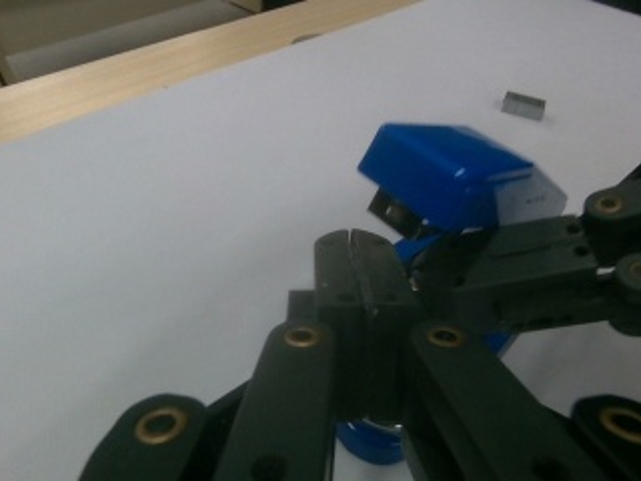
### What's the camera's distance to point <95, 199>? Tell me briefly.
I'd estimate 195 mm.

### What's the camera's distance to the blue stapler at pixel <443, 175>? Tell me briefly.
I'd estimate 101 mm.

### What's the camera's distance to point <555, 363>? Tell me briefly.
I'd estimate 158 mm.

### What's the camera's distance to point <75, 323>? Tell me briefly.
I'd estimate 153 mm.

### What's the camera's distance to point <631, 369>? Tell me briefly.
I'd estimate 159 mm.

